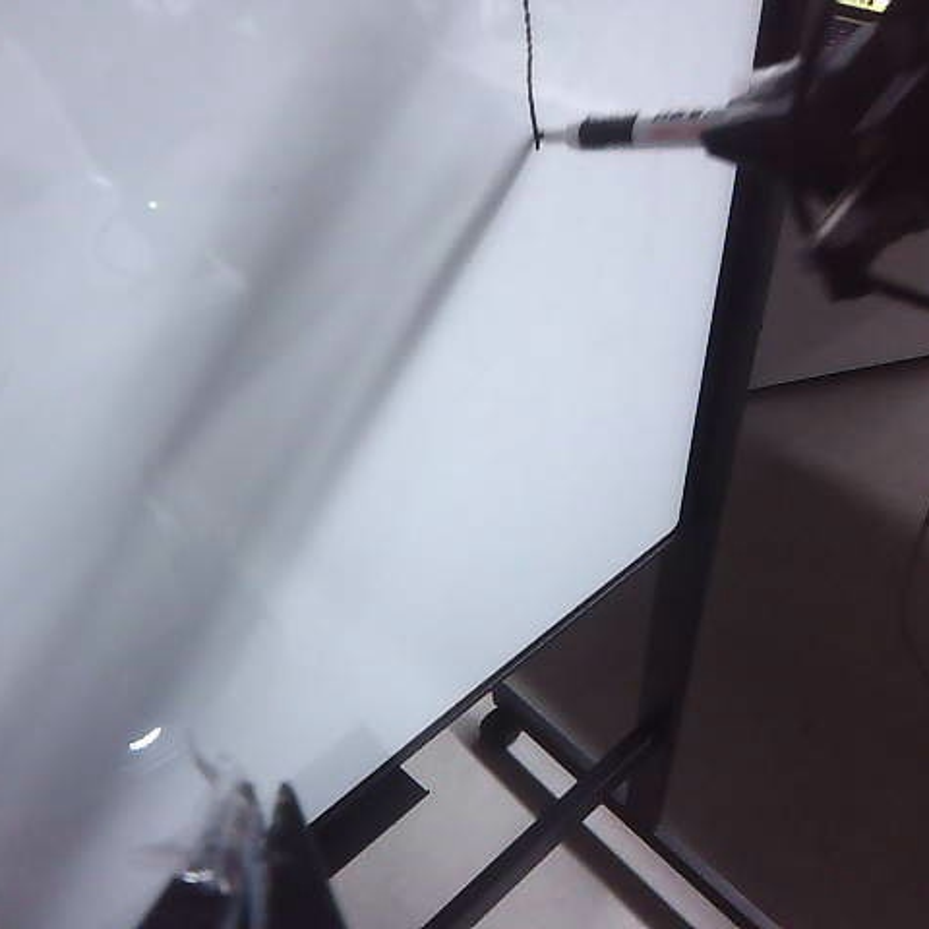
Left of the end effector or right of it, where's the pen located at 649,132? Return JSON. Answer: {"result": "right"}
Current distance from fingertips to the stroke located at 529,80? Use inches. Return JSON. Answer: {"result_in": 14.7}
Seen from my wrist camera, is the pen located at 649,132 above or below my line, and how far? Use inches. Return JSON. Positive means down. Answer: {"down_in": -1.0}
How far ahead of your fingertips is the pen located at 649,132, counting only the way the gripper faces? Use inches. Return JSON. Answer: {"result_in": 12.2}
